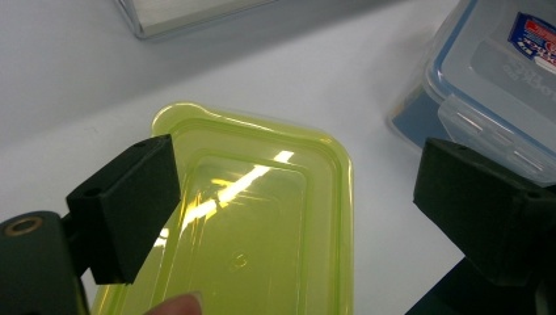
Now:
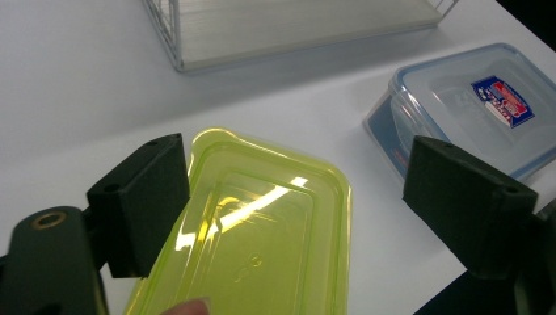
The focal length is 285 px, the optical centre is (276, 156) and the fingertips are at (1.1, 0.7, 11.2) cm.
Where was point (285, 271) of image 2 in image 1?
[280, 258]
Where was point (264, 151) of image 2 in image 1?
[243, 126]
